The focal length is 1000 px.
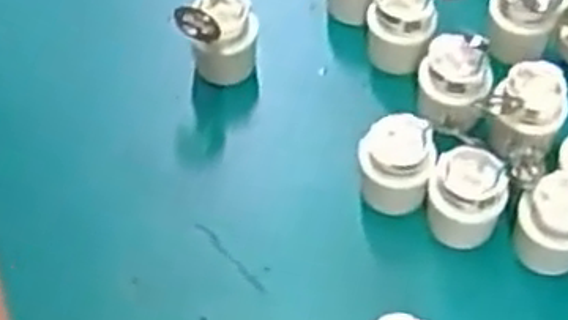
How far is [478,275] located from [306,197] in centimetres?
5.5

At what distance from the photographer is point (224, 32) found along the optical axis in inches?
11.95

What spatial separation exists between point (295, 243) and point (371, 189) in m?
0.028

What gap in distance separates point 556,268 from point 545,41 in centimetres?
7.3

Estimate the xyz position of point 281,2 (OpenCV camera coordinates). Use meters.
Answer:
(-0.001, -0.057, 0.360)

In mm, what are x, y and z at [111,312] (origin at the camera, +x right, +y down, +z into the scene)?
(-48, 43, 281)

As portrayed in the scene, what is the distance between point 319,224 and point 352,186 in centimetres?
1.6

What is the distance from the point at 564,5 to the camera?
311mm

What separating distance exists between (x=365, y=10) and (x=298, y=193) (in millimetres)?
65

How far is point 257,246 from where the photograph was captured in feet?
0.946

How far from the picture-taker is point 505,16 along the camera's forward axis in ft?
1.010

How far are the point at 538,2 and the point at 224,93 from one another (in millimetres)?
102

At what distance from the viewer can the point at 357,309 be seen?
27.8 cm

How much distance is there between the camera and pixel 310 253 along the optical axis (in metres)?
0.286

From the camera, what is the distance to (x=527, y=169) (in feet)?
0.912

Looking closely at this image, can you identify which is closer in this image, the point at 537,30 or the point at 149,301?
the point at 149,301

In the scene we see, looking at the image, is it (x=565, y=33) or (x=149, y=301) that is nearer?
(x=149, y=301)

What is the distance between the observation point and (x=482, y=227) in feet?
0.906

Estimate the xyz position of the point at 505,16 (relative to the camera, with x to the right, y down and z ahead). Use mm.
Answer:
(69, -45, 308)

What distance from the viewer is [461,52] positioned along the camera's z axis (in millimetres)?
295
